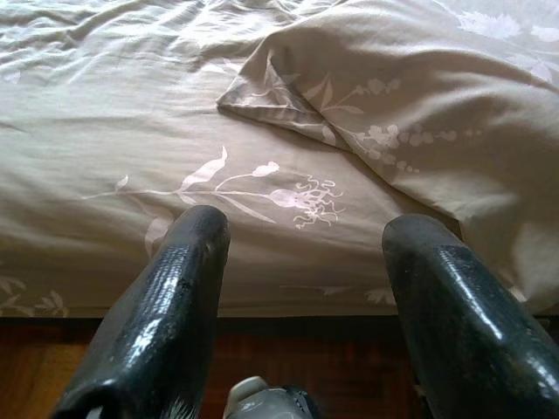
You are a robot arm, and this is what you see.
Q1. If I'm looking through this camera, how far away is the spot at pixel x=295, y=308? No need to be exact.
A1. 0.44m

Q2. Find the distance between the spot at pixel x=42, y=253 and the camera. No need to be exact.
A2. 0.36m

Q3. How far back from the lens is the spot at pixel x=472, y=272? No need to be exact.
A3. 0.07m

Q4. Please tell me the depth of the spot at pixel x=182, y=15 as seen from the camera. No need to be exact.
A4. 0.50m

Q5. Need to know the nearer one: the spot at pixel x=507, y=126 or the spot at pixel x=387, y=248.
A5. The spot at pixel x=387, y=248

